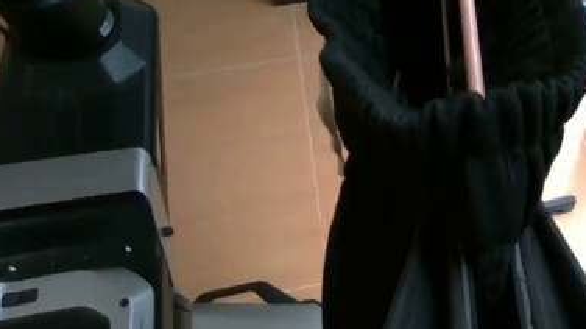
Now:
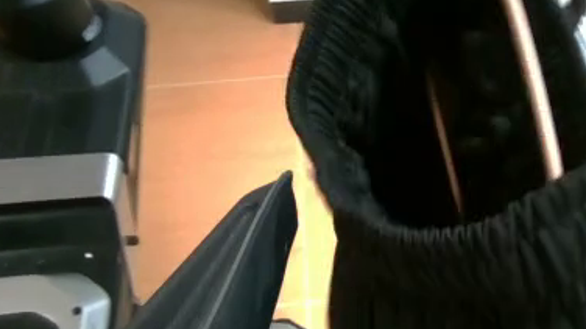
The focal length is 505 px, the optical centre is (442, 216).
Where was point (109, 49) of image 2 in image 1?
[125, 43]
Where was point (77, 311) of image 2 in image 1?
[124, 303]
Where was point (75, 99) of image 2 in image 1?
[98, 96]
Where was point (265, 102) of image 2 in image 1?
[275, 86]
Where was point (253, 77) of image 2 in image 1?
[255, 62]
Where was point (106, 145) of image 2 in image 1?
[134, 140]
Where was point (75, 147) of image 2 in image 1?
[104, 144]
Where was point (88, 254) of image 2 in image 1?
[127, 248]
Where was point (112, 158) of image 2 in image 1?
[141, 152]
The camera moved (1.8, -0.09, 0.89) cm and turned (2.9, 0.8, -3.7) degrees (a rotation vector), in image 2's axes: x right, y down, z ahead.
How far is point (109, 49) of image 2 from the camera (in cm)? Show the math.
Same point in image 1: (125, 43)
Lens distortion: small
With the camera's turn undone = (125, 43) rotated by (-2.9, -0.8, 3.7) degrees = (132, 50)
Shift in x = 132 − 109 = 23 px
Pixels from centre = 132 − 442 = -310 px
Depth = (focal length × move right − pixels from centre × move ahead) / shift = (505 × 1.8 − (-310) × 0.89) / 23 = (909 − (-275.9)) / 23 = 1184.9 / 23 = 51.5 cm
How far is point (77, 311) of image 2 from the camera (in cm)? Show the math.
Same point in image 1: (124, 303)
Lens distortion: too large to triangulate
Depth ≈ 40.1 cm
